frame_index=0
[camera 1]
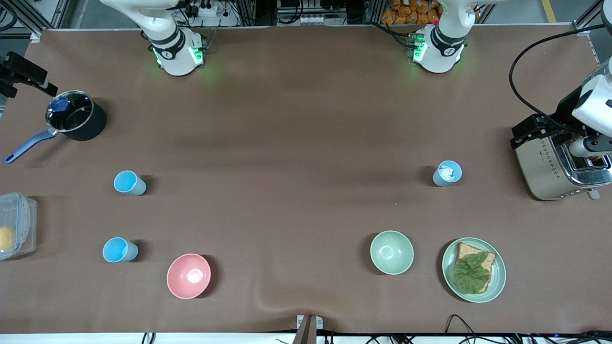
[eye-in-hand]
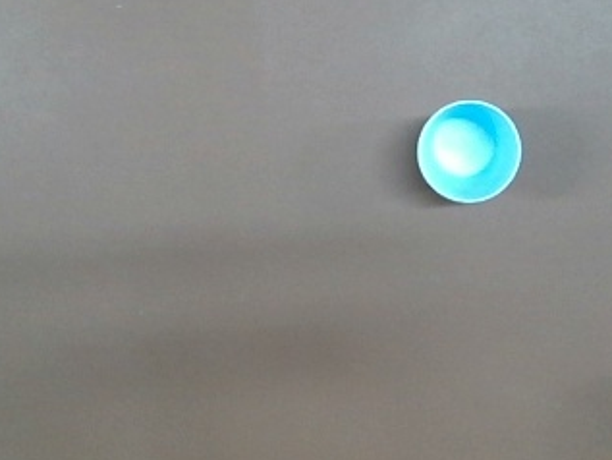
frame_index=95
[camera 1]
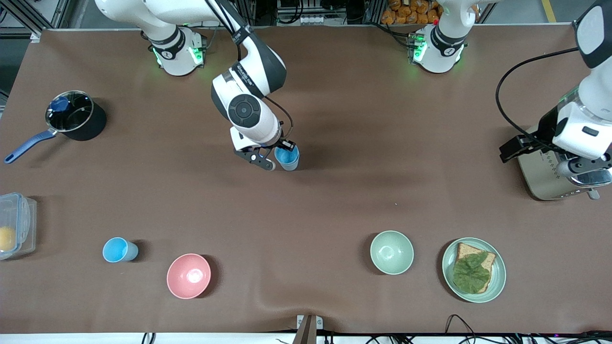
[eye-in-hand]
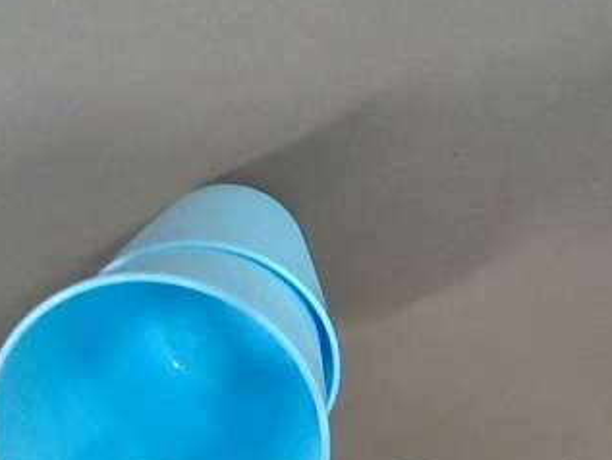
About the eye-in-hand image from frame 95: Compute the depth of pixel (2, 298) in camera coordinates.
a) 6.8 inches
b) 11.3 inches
b

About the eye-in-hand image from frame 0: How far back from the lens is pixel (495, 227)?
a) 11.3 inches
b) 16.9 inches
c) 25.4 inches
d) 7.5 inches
c

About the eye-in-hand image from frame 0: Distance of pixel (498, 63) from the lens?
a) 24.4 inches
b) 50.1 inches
a

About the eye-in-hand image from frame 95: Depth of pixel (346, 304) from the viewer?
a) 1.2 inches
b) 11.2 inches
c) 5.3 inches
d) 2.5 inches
b

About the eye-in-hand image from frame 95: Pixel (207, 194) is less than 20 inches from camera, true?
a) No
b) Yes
b

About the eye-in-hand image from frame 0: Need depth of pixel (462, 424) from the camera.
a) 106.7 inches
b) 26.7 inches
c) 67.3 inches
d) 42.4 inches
b

